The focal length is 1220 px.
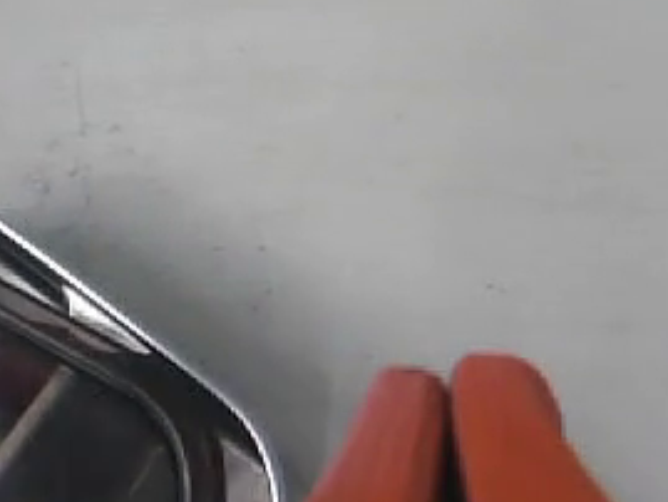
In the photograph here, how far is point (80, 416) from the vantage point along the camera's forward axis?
0.321 m

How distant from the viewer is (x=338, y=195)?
40.2cm

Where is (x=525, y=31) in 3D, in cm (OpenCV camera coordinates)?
(6.3, -7.3, 39.8)

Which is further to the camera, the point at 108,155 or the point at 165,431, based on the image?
the point at 108,155

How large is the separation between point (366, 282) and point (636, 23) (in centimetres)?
12.1

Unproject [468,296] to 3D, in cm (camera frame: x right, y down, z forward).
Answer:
(4.1, 1.4, 37.7)

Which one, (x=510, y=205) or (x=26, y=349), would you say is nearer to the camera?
(x=26, y=349)

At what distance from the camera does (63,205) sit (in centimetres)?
43.5

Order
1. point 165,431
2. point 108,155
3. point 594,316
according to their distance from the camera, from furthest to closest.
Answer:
point 108,155 > point 594,316 > point 165,431

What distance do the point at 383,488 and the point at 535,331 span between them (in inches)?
10.98

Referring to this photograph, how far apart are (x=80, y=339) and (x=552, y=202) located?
14.6 cm

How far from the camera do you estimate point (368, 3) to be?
421mm

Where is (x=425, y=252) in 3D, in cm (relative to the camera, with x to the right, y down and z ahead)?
(2.9, 0.0, 38.6)

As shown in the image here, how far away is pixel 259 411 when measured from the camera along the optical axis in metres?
0.388

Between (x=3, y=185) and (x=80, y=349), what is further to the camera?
(x=3, y=185)

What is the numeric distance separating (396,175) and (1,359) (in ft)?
0.445

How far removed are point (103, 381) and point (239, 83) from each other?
0.466ft

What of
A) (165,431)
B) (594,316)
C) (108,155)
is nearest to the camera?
(165,431)

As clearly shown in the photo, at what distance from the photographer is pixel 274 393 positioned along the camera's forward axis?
0.388 metres

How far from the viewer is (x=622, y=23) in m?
0.387

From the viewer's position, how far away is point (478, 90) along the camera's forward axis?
1.302 feet

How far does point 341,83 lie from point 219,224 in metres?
0.063

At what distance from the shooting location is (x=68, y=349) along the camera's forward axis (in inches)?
12.76
